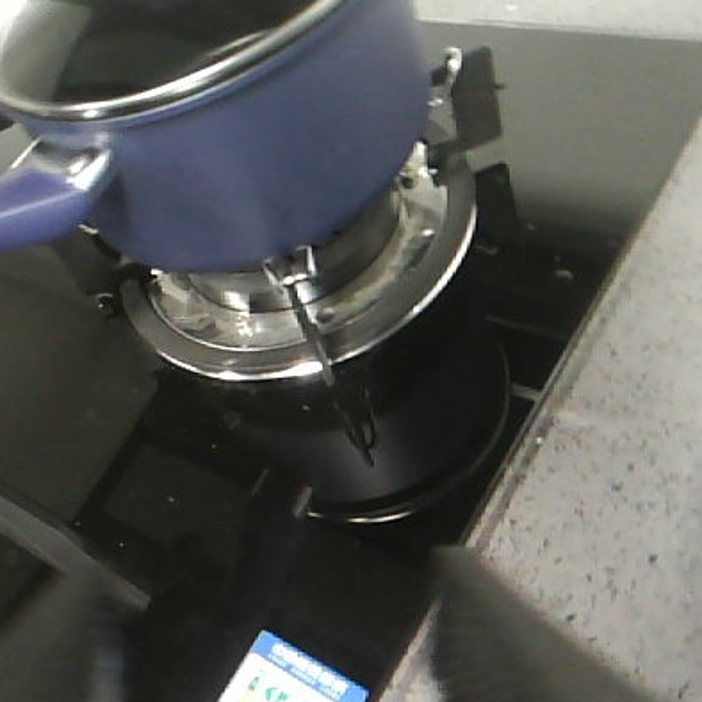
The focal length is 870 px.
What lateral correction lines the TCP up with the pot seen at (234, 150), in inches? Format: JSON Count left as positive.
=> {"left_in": 0.5}
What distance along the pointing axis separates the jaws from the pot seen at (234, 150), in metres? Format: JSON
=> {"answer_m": 0.195}
